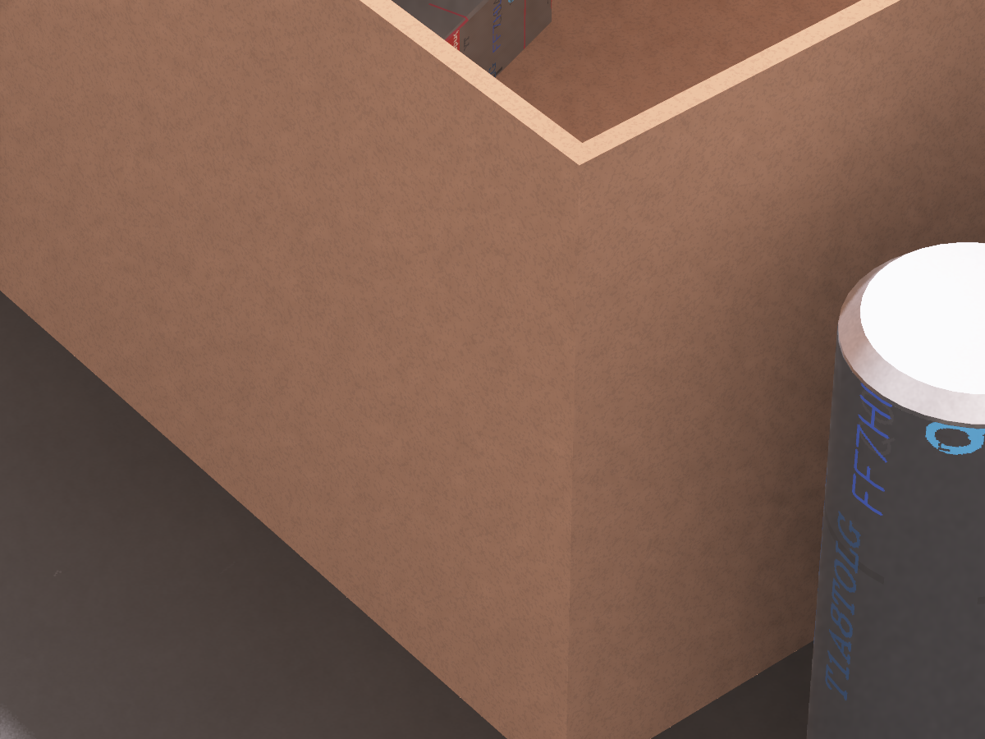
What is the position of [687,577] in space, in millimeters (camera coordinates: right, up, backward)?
(41, -44, -905)

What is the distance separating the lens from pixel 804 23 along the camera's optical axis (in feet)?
3.669

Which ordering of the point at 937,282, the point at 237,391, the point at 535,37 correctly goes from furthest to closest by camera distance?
the point at 535,37 → the point at 237,391 → the point at 937,282

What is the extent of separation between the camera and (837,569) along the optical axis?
85.8 centimetres

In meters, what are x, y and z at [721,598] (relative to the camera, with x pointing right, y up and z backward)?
(0.049, -0.049, -0.918)

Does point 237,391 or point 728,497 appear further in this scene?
point 237,391

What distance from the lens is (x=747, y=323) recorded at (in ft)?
2.854

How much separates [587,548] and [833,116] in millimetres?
102

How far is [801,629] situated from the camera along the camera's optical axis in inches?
37.27

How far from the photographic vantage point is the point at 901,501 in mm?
830

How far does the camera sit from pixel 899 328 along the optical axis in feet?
2.712

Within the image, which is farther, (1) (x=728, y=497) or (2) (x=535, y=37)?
(2) (x=535, y=37)

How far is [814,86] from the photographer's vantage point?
842mm

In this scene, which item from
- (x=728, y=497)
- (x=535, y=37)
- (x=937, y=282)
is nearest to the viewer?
(x=937, y=282)

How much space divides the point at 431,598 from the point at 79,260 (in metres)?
0.131

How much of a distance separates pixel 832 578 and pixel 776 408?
0.153 ft

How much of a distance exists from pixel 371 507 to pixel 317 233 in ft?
0.223

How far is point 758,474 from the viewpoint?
2.960ft

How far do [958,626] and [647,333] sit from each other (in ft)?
0.275

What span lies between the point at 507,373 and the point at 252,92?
8.6cm

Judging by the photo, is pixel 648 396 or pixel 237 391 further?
pixel 237 391

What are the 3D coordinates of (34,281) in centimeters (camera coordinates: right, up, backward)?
(-10.9, 2.1, -102.3)

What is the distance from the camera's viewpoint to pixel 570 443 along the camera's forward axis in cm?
85.3
